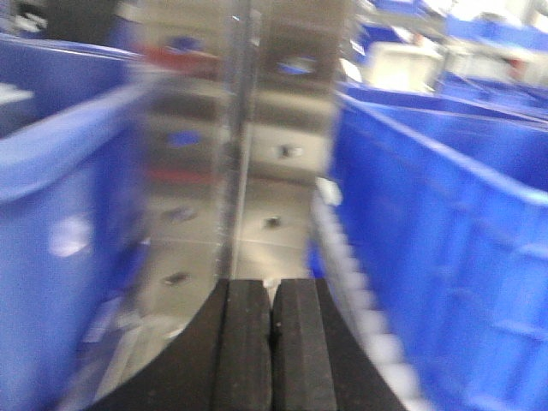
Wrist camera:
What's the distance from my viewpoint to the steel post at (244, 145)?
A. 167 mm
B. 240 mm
B. 240 mm
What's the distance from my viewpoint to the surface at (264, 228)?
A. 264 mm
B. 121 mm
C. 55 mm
A. 264 mm
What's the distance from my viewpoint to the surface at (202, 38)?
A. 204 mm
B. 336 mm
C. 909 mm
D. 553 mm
A. 204 mm
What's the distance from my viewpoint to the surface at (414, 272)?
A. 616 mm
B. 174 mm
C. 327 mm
C. 327 mm
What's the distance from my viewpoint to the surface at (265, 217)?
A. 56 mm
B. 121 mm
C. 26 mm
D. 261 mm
D. 261 mm
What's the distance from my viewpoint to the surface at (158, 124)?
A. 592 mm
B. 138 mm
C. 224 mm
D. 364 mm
C. 224 mm
